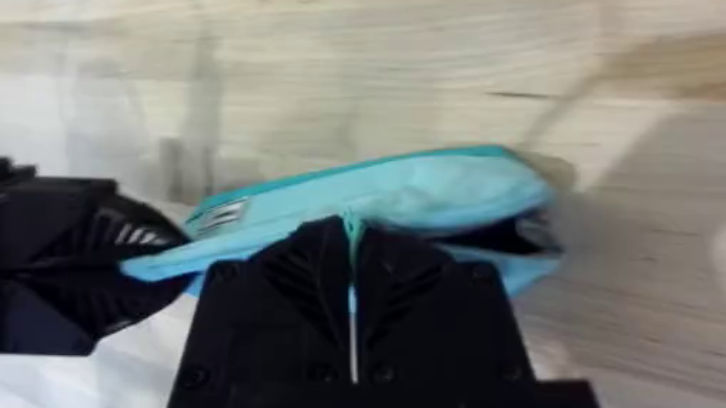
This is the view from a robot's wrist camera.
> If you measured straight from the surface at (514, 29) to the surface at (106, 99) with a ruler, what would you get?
32.2 centimeters
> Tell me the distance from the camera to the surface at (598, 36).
25.3 centimeters
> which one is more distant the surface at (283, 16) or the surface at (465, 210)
the surface at (283, 16)
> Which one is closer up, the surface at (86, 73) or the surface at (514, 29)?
the surface at (514, 29)
